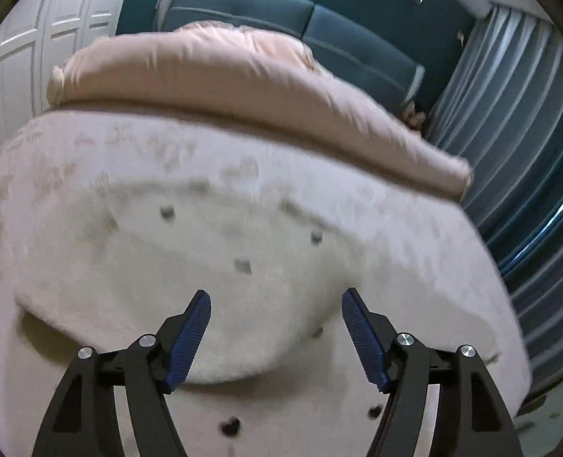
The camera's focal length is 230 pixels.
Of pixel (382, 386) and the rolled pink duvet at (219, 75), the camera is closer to pixel (382, 386).
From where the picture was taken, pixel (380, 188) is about 659 millimeters away.
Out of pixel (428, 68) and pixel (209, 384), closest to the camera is pixel (209, 384).
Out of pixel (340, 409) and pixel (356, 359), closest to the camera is pixel (340, 409).
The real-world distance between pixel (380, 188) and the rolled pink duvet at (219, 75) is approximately 552 millimeters.
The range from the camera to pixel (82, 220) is 235 millimeters.
